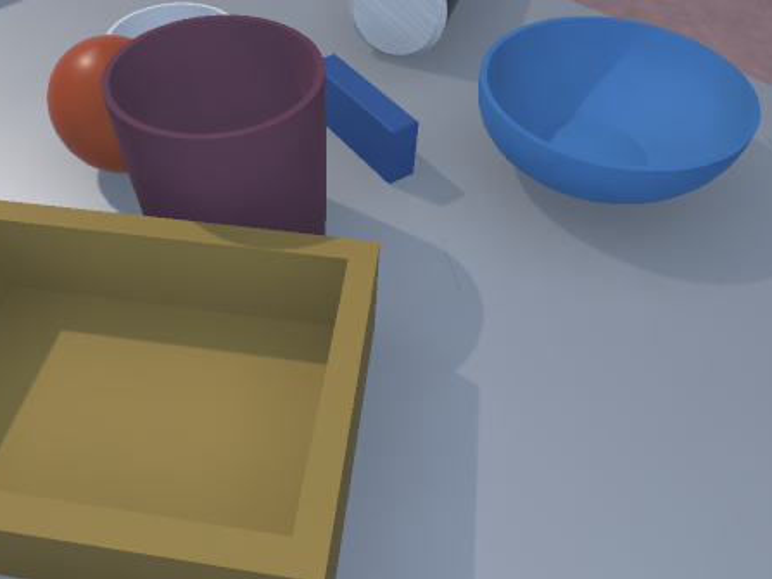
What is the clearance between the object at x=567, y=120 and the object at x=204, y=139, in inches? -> 2.8
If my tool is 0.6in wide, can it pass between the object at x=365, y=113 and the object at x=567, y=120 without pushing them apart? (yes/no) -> yes
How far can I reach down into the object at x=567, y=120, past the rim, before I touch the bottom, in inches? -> 1.4
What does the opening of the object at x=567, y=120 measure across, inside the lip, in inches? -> 4.2
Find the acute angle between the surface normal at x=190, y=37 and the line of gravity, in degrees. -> 90
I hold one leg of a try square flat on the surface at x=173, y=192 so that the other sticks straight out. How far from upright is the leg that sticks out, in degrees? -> 89
